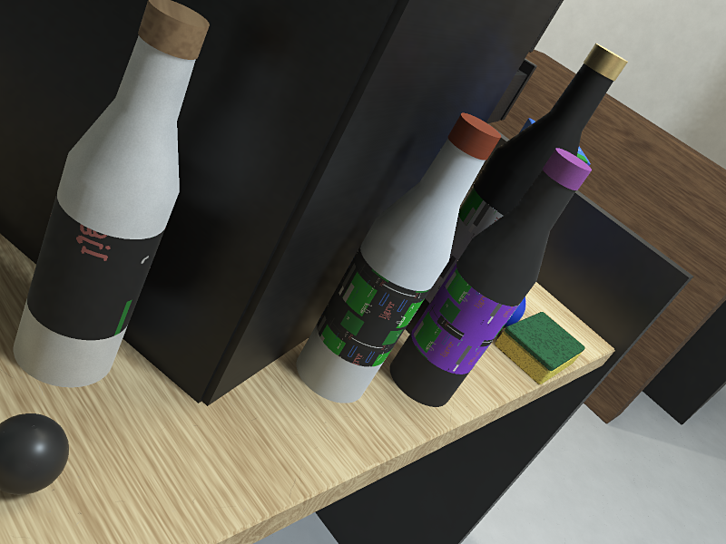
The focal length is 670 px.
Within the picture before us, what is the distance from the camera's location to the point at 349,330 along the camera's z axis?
0.48m

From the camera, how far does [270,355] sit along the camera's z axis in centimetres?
50.2

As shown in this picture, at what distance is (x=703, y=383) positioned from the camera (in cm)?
217.6

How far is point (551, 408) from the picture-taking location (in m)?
0.91

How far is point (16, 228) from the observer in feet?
1.58

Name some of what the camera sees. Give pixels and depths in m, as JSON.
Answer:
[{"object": "bottle", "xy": [394, 270], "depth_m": 0.455}, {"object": "sponge", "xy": [539, 346], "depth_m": 0.693}]

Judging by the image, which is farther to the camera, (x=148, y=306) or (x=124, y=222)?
(x=148, y=306)

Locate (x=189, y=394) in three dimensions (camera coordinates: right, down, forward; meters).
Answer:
(-0.117, 0.083, 0.449)

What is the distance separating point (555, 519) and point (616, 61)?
4.162 ft

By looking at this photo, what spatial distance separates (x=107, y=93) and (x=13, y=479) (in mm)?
229

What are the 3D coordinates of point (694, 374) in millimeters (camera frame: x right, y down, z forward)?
(1088, 338, 2192)

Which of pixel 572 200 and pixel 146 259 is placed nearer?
pixel 146 259

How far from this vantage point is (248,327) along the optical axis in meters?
0.42

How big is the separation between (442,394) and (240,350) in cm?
20.0

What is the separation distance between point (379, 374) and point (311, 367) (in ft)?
0.27

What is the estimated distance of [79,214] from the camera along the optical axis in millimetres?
348

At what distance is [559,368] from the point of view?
2.301 feet

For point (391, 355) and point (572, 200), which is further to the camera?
point (572, 200)
